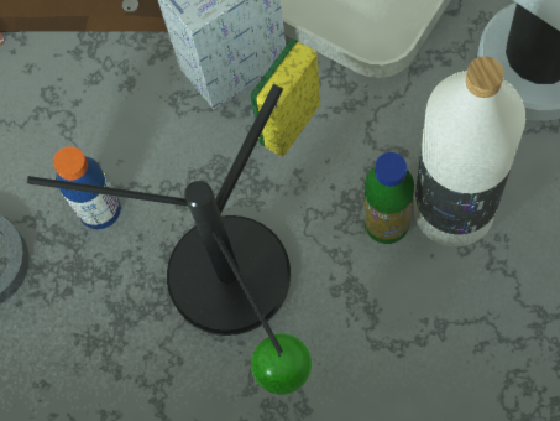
### Kindly provide the distance between the box at (224,20) and the bottle at (388,199). [centimeters] Roughly is fine.
The Euclidean distance from the box at (224,20) to the bottle at (388,199) measures 24 cm.

### What's the depth of the box at (224,20) in this frame, in centimeters? Roughly is fine.
In camera coordinates, the box at (224,20) has a depth of 109 cm.

### What depth does the camera see the bottle at (388,199) at, in centimeters? Roughly is fine.
The distance from the camera to the bottle at (388,199) is 106 cm.

### How far is the spot at pixel (58,32) from where the picture was taken, in centimeters? Roughly is fine.
Along the camera's viewing axis, the spot at pixel (58,32) is 128 cm out.

### Estimate how far from the lens the spot at pixel (399,159) is. [centimeters] Roughly is fine.
In camera coordinates, the spot at pixel (399,159) has a depth of 103 cm.

